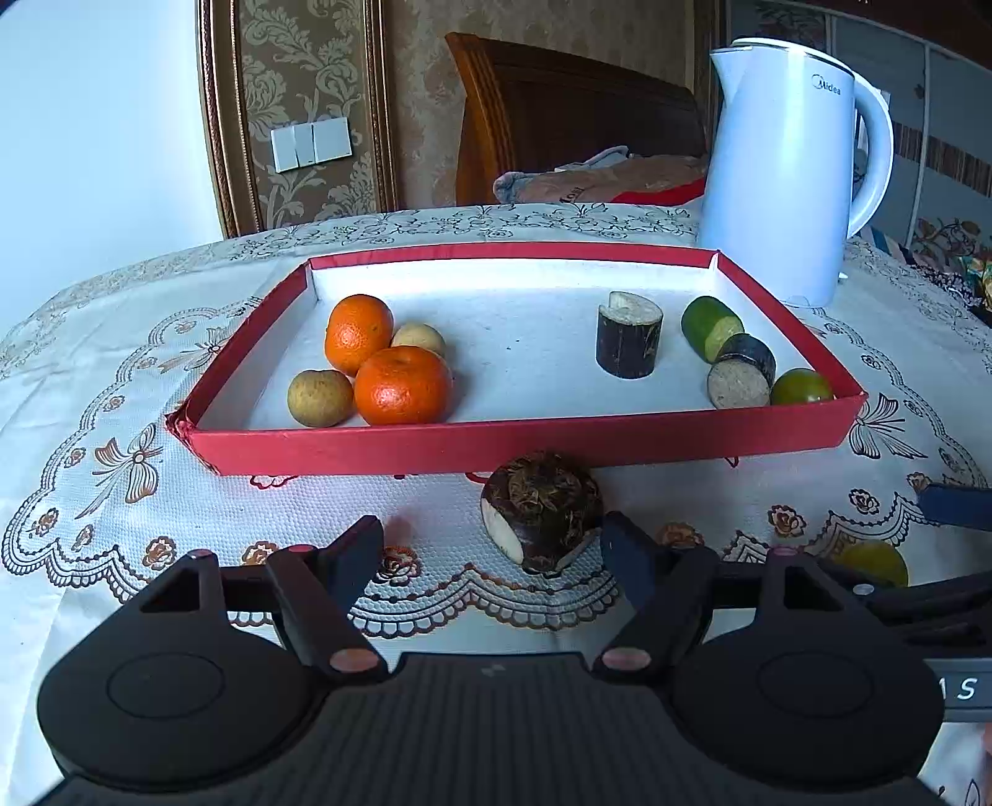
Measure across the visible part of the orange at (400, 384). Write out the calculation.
Actual size ~ 4.3 cm
Endpoints: (354, 387), (452, 382)
Size in pixels = sqrt((452 - 354)**2 + (387 - 382)**2) = 98 px
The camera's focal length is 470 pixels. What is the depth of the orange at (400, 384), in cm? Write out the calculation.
Depth = focal length * actual size / size in pixels = 470 * 4.3 / 98 = 20.6 cm
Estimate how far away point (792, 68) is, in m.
0.232
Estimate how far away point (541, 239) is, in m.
0.439
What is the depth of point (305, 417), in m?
0.199
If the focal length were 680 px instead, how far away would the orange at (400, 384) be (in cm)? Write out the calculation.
Depth = focal length * actual size / size in pixels = 680 * 4.3 / 98 = 29.8 cm
